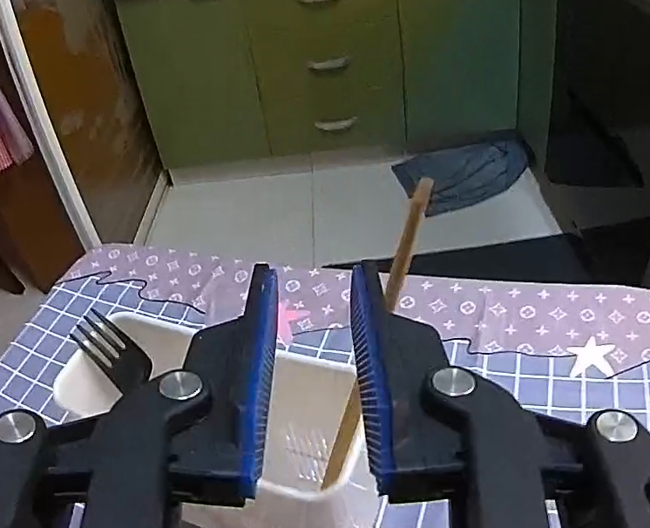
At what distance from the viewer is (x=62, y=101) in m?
1.197

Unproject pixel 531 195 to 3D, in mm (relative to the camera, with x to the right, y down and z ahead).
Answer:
(676, -203, 1661)

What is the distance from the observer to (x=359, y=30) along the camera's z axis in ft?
4.974

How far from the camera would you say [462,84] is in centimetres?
165.8

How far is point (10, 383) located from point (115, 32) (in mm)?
1424

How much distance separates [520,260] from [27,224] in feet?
4.601

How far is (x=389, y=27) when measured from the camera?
1513 mm

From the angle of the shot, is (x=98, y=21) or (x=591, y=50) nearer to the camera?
(x=591, y=50)

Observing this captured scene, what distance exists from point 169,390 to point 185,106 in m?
1.761

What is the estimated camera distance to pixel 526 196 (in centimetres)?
166.6

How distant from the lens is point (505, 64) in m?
1.603

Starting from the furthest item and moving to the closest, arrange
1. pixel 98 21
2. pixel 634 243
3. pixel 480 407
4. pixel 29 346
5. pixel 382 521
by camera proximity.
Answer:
pixel 98 21
pixel 634 243
pixel 29 346
pixel 382 521
pixel 480 407

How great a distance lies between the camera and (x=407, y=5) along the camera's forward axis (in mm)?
1461

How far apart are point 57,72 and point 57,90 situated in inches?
1.79

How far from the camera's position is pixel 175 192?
1.907 m

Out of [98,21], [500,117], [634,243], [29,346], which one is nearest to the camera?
[29,346]

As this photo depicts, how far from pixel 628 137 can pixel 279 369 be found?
1063 millimetres

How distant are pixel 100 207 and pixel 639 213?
1.369m

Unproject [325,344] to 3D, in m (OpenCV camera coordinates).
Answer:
(0.001, 0.066, 0.433)

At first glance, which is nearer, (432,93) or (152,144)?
(432,93)

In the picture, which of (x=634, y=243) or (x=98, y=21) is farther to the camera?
(x=98, y=21)

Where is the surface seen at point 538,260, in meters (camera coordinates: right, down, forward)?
(0.608, 0.010, 1.453)

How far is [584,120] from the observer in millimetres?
1217
